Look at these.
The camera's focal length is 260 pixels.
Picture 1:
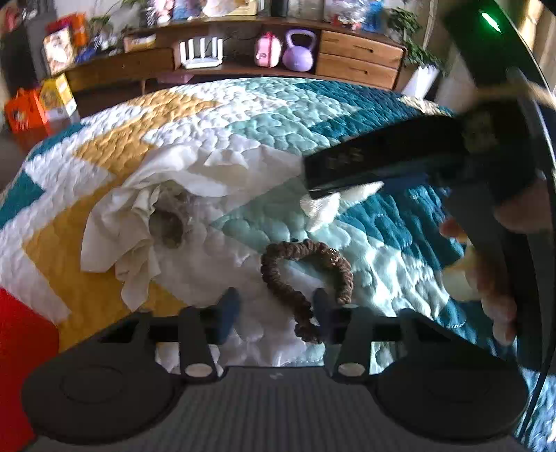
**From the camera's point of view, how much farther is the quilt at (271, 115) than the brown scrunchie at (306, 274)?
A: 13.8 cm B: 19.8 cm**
A

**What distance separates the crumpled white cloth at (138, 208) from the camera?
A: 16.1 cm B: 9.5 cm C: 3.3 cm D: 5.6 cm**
A

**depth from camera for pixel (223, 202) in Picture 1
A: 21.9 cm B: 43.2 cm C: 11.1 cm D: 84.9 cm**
A

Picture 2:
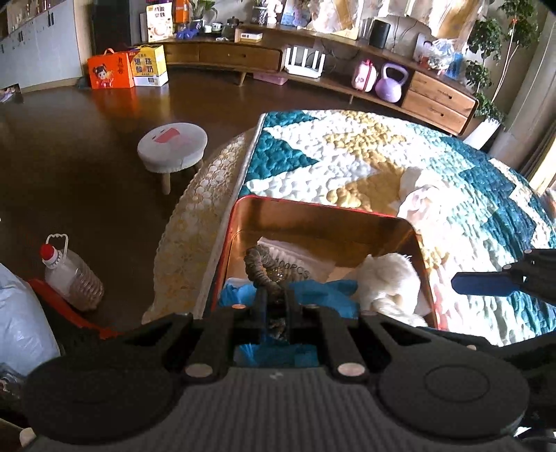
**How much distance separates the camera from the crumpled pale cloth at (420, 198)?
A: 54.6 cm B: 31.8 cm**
B

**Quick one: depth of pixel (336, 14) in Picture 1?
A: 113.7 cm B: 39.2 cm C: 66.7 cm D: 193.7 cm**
A

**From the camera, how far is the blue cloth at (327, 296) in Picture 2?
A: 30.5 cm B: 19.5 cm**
B

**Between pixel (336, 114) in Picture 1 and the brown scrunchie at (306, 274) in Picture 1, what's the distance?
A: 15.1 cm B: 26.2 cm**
B

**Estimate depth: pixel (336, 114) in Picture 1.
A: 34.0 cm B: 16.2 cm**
A

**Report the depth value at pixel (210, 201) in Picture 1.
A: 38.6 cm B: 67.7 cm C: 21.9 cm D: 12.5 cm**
C

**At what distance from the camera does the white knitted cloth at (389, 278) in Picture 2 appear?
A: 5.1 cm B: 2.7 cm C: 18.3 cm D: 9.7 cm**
C

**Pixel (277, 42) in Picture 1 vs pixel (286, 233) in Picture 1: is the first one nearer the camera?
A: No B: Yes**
A

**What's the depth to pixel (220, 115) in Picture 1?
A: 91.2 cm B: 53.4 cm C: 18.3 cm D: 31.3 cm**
D

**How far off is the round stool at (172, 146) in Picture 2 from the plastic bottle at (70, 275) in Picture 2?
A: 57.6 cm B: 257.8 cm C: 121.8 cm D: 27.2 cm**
A

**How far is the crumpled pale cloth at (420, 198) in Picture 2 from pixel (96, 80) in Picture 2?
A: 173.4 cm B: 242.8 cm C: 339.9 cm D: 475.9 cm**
B

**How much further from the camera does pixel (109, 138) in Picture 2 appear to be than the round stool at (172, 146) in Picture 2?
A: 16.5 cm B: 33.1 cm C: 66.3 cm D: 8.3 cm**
B

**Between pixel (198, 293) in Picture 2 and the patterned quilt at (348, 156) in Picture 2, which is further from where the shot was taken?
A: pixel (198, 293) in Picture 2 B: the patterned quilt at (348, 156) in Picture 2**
B

